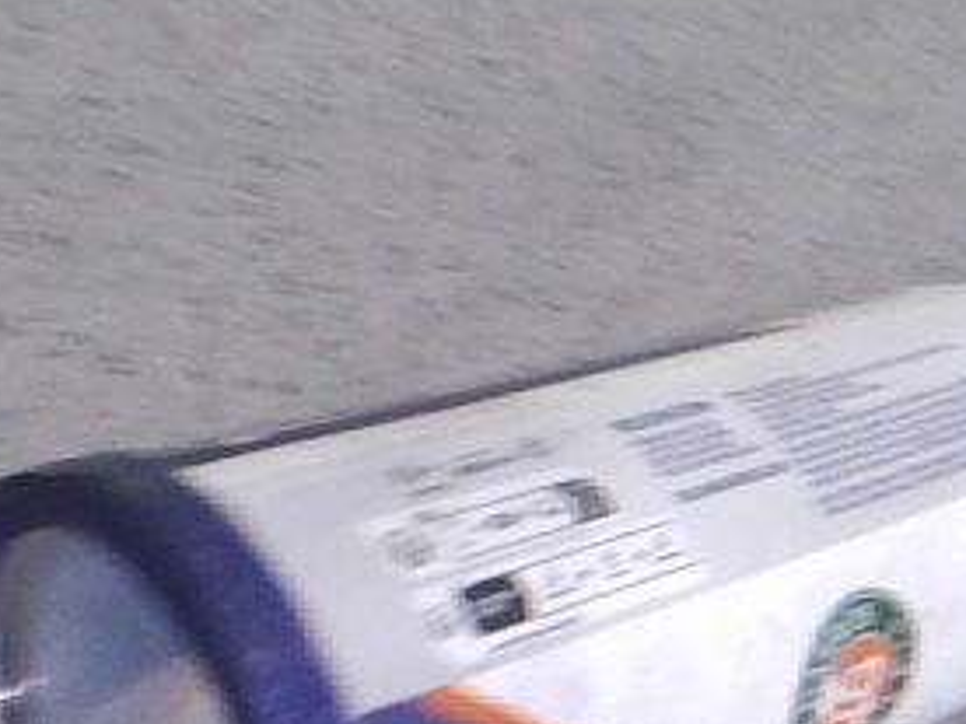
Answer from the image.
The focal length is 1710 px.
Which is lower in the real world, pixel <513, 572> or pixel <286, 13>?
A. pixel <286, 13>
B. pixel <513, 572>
A. pixel <286, 13>
